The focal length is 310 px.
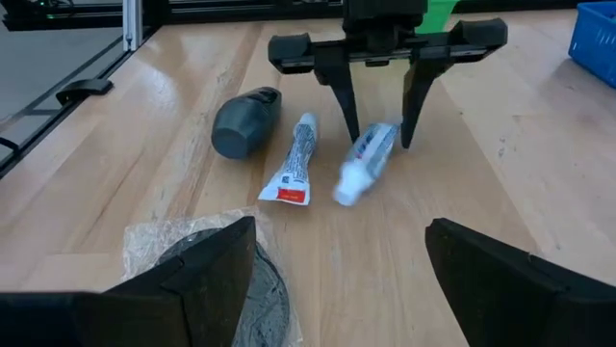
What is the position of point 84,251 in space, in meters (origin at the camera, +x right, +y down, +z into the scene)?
(-0.152, 0.050, 0.209)

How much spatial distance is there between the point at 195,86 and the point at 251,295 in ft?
0.909

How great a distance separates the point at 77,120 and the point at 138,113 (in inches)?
2.47

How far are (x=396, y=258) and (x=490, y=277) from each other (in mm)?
126

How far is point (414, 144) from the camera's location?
27.5 cm

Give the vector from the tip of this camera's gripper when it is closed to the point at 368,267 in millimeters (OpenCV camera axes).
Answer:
(26, 38, 83)

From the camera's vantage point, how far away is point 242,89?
1.179 feet

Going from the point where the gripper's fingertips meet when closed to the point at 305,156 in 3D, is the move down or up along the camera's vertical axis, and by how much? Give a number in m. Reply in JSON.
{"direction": "up", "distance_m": 0.033}

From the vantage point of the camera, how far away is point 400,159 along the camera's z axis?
261 millimetres

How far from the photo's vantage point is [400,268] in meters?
0.191

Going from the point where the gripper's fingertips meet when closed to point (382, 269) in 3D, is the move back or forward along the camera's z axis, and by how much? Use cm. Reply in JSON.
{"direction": "forward", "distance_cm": 8.2}

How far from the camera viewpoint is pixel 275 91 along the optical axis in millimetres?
313

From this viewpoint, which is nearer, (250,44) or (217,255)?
(217,255)

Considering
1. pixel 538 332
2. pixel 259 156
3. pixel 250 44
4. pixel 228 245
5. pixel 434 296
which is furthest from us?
pixel 250 44

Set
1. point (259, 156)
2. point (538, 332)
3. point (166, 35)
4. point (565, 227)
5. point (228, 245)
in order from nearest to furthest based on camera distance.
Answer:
1. point (538, 332)
2. point (228, 245)
3. point (565, 227)
4. point (259, 156)
5. point (166, 35)

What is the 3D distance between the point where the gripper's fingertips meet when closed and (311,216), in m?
0.114

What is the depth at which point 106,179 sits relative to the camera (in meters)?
0.258

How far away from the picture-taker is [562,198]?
22.5 cm

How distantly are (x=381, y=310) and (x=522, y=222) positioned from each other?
120 millimetres

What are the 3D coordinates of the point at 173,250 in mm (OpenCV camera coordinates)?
(-87, 48, 200)

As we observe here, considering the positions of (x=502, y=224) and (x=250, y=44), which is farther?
(x=250, y=44)

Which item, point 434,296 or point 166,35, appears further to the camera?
point 166,35

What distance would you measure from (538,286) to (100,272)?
0.743ft

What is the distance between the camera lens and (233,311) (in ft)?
0.280

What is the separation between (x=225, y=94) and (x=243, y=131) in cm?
13.0

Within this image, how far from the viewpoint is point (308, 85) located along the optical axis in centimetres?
35.9

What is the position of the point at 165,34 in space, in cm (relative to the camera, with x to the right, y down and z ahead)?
(-23.4, -23.0, 50.3)
